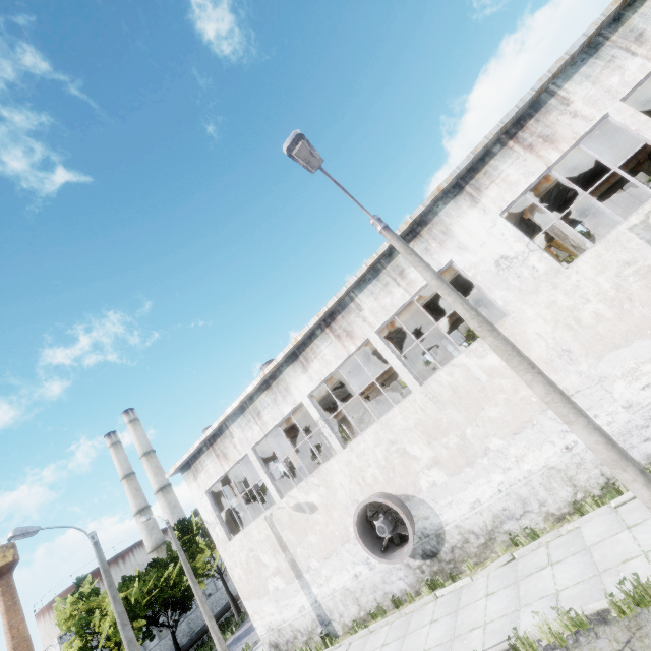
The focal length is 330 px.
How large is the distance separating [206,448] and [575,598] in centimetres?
1501

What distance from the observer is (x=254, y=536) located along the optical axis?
592 inches

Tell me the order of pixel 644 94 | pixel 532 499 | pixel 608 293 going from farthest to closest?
pixel 644 94 > pixel 532 499 > pixel 608 293

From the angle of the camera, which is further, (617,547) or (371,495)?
(371,495)

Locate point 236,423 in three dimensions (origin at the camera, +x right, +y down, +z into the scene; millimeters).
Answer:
(-4315, 4759, 15781)

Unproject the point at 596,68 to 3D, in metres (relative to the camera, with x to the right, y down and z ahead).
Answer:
(7.91, -7.50, 9.50)

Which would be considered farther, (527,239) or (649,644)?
(527,239)

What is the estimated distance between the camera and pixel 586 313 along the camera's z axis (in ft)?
31.0

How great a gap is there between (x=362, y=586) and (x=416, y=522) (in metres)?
3.61

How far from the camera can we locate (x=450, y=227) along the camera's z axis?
11320 millimetres

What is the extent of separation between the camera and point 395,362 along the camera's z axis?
477 inches

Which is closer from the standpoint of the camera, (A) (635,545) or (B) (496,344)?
(B) (496,344)

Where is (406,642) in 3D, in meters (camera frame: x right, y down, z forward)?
(2.39, 9.36, 9.62)

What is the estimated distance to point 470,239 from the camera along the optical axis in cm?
1100

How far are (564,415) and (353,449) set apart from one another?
27.1 feet

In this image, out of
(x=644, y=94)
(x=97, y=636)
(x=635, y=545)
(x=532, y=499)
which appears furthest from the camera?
(x=97, y=636)

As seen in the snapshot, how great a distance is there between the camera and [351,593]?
12664 millimetres

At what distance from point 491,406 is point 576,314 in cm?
367

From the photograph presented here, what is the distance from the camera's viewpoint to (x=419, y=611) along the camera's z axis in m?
10.5

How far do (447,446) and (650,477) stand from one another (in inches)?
241

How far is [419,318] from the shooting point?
26141mm

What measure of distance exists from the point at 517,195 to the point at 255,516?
50.7 m

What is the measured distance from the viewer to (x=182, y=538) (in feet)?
101
